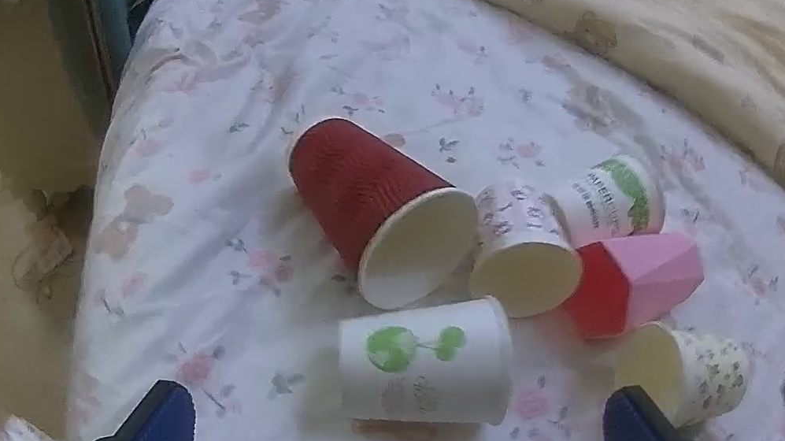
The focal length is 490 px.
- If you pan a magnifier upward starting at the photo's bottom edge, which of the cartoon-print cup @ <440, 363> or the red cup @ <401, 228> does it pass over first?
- The cartoon-print cup.
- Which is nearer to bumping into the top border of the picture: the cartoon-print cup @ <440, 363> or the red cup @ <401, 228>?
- The red cup.
